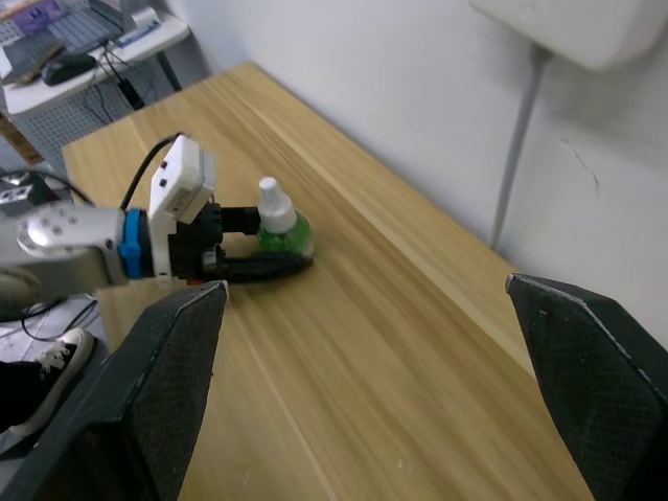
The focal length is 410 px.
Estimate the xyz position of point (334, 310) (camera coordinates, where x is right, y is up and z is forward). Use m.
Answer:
(0.000, -0.044, 0.300)

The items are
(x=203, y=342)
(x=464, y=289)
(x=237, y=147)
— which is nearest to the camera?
(x=203, y=342)

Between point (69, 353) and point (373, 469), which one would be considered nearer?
point (373, 469)

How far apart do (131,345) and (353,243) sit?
0.274 meters

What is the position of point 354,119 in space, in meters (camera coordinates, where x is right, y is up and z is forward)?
(0.024, 0.149, 0.467)

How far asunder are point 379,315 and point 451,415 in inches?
3.17

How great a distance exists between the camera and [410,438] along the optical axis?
237 millimetres

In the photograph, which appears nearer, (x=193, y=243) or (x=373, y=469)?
(x=373, y=469)

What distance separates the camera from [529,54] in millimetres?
225

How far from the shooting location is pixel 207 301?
3.58 inches

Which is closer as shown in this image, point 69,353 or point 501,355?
point 501,355

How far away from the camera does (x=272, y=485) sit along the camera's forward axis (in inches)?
9.20

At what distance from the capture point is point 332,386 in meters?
0.264

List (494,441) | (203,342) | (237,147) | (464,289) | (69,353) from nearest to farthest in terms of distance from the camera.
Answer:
1. (203,342)
2. (494,441)
3. (464,289)
4. (237,147)
5. (69,353)

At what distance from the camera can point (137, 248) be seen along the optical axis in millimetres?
296

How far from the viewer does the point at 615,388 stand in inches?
2.57

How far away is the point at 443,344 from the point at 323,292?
3.76 inches

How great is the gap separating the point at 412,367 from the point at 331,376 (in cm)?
5.3

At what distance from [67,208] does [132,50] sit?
760 millimetres

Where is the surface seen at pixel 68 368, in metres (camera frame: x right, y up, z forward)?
(-0.686, -0.306, 1.044)

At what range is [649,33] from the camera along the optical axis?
15.1 cm

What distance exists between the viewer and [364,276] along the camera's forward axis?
314 mm

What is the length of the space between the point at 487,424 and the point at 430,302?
0.285ft
